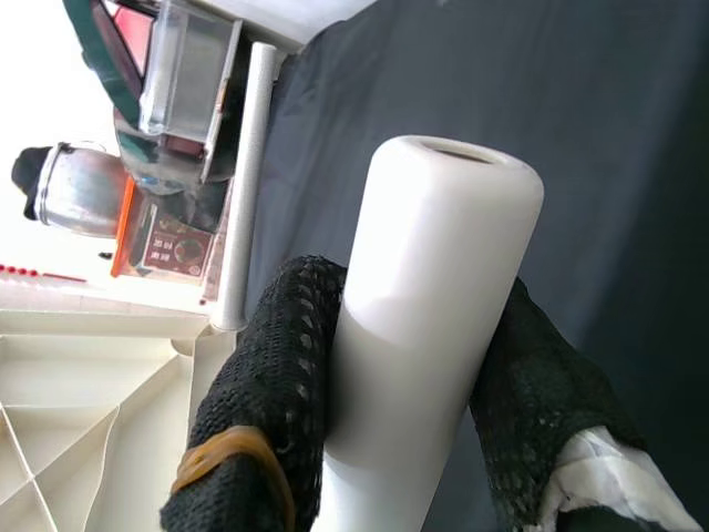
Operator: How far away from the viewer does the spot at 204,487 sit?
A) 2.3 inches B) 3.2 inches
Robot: A
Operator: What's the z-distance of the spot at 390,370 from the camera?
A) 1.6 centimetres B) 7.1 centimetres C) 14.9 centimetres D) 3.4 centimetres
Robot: B
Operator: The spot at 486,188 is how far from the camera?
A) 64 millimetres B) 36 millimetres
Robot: A
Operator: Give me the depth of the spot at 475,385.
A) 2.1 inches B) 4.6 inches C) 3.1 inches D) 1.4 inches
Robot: C
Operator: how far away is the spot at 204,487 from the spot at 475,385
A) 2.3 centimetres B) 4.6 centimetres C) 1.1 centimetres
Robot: B
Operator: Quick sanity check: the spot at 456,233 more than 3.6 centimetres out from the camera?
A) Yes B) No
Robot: A
